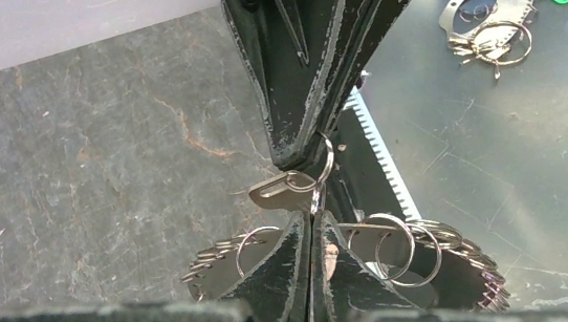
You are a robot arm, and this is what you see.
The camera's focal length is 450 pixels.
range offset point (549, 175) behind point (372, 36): 0.336 metres.
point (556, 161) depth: 0.510 metres.
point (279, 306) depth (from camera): 0.077 metres.
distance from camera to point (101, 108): 0.715 metres.
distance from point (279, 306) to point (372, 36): 0.117 metres.
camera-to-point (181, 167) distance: 0.614 metres.
